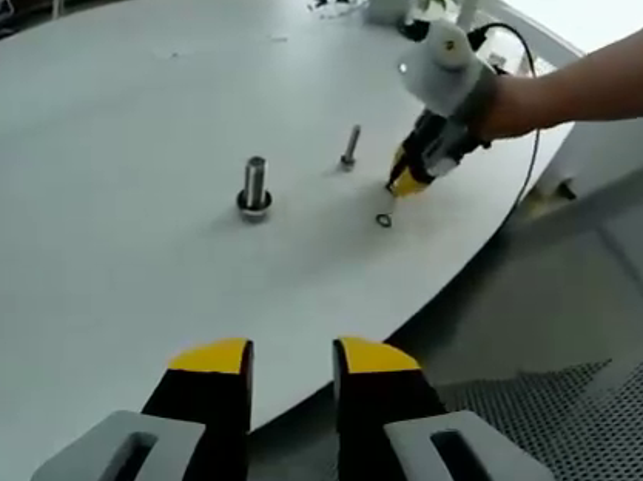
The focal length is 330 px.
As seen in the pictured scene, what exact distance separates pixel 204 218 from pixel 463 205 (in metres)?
0.32

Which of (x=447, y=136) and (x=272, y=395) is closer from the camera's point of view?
(x=272, y=395)

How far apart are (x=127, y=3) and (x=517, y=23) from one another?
8.420ft

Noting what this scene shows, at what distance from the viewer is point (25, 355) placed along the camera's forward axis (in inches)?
7.31

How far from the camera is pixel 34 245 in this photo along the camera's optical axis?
24.3cm

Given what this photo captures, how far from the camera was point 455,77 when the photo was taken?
22.9cm

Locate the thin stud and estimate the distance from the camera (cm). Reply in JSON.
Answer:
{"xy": [350, 144], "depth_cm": 38.0}

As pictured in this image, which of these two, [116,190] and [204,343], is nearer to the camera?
[204,343]

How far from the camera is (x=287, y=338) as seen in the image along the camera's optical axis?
10.44 inches

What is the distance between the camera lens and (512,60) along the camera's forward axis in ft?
3.36

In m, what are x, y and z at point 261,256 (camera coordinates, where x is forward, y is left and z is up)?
(0.304, 0.056, -0.016)

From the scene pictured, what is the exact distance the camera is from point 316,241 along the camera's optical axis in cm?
32.8

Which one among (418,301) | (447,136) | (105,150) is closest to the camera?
(447,136)

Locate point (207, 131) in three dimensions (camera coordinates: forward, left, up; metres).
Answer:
(0.389, 0.148, 0.140)

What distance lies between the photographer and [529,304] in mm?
336

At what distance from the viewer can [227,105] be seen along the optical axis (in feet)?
1.41

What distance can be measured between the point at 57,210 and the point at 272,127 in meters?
0.30

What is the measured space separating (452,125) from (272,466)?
1.076 feet
